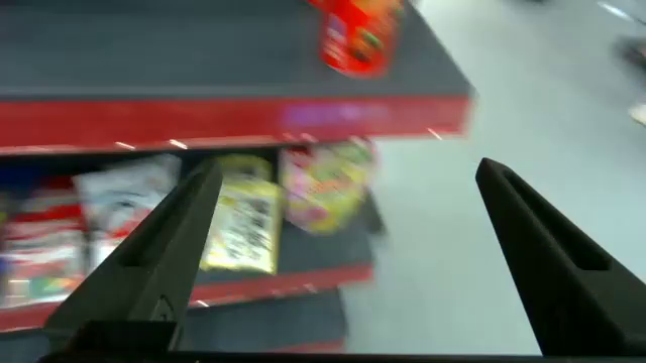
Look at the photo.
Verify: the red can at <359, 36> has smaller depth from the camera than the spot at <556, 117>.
Yes.

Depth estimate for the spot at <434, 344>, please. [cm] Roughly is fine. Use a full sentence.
The depth of the spot at <434, 344> is 110 cm.

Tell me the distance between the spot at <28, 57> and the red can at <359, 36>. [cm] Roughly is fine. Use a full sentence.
As the crow flies, the spot at <28, 57> to the red can at <359, 36> is 29 cm.

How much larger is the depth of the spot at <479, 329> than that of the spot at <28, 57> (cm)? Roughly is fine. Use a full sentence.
Behind the spot at <28, 57>, at a greater camera distance, sits the spot at <479, 329>, by 86 cm.

